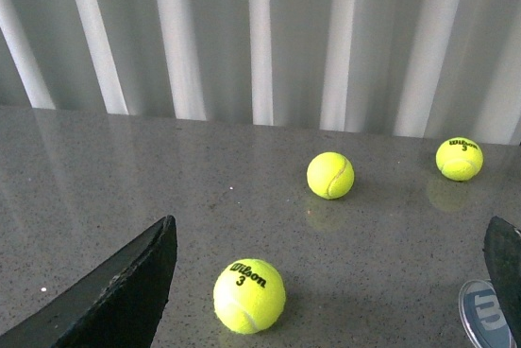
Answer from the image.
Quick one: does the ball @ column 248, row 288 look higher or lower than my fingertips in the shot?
Lower

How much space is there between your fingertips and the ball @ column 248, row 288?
Approx. 25.7 centimetres

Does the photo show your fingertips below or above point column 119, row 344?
Above

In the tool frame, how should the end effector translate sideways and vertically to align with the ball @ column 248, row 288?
4.8 centimetres to the left; 20.2 centimetres down

